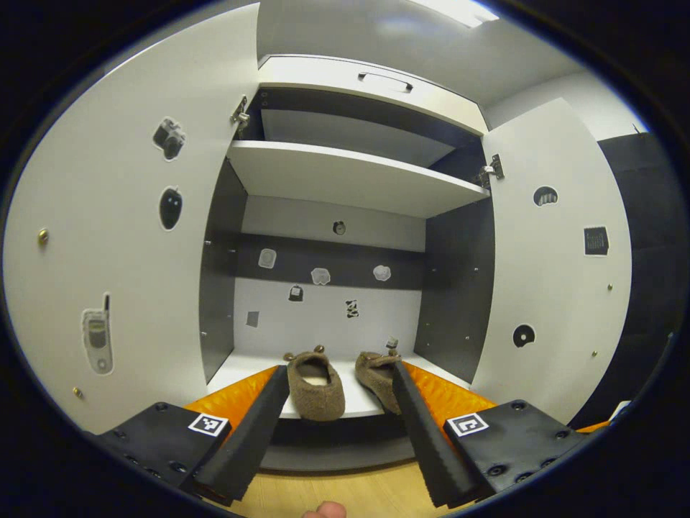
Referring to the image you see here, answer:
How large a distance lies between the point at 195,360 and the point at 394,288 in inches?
21.75

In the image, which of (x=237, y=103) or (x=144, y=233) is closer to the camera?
(x=144, y=233)

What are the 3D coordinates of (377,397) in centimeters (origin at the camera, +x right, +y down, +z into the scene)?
(6.2, 29.1, 35.4)

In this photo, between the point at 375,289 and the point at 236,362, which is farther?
the point at 375,289

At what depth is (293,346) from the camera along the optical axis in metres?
0.594

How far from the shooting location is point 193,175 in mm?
230

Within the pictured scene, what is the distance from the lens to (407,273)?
67.3 centimetres

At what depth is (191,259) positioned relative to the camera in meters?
0.278

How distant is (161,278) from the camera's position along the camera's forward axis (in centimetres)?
19.4

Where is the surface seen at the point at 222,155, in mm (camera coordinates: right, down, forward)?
(-201, -194, 306)

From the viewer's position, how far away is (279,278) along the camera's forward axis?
0.594m

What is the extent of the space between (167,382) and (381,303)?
576mm

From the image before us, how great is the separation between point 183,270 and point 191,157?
0.545ft

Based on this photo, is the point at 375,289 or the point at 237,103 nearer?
the point at 237,103

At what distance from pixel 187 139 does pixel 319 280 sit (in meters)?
0.501

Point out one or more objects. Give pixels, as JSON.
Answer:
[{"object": "shoe cabinet", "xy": [349, 179]}]

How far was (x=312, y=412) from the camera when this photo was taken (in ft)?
0.856

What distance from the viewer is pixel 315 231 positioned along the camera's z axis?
0.621 meters
